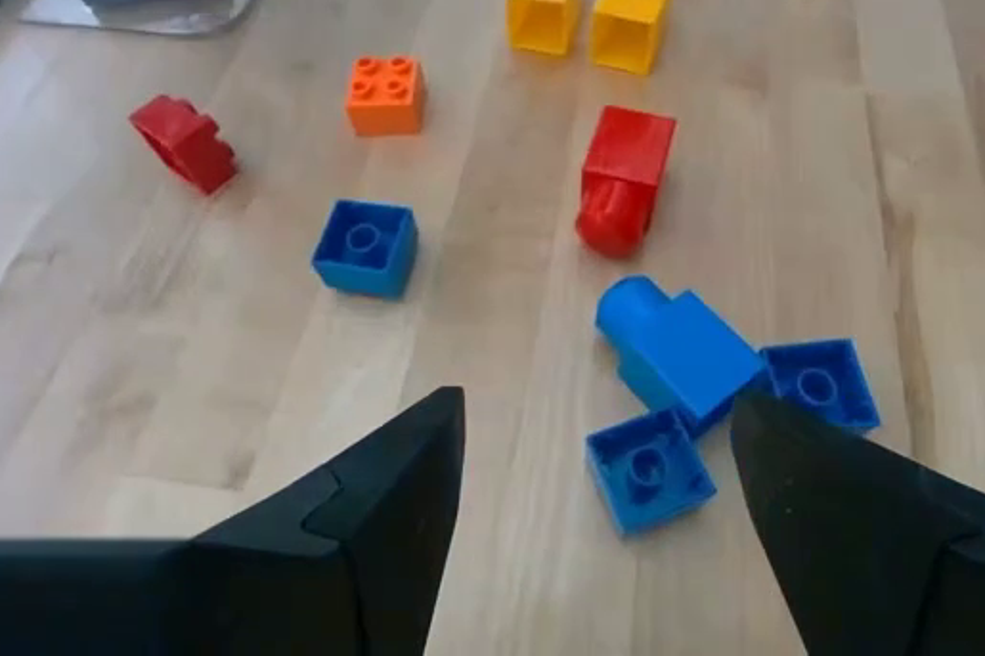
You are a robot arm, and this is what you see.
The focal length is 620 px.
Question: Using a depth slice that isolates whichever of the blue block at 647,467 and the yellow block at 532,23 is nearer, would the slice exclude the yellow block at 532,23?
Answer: Yes

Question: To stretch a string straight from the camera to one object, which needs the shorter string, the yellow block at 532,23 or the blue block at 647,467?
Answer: The blue block

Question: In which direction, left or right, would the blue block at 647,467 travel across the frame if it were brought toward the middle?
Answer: Left

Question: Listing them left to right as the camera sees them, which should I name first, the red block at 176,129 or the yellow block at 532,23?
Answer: The red block

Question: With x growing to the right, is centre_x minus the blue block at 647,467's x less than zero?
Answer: Yes

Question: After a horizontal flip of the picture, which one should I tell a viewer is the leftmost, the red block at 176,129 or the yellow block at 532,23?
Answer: The yellow block

